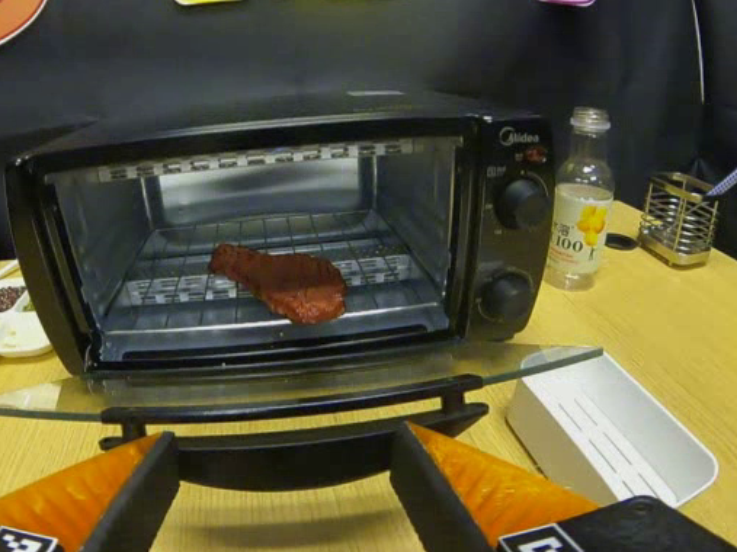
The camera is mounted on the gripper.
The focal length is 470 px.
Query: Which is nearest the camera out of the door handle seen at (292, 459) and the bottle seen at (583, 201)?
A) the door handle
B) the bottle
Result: A
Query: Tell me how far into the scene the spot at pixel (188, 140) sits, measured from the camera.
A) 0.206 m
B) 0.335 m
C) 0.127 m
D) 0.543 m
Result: A
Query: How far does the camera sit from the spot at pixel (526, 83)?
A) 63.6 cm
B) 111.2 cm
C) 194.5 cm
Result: A
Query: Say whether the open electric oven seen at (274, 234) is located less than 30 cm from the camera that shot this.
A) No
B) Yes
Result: A
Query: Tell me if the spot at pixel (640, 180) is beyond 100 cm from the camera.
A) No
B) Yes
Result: A
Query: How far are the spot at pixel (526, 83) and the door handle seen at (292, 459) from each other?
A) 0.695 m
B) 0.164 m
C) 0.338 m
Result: A
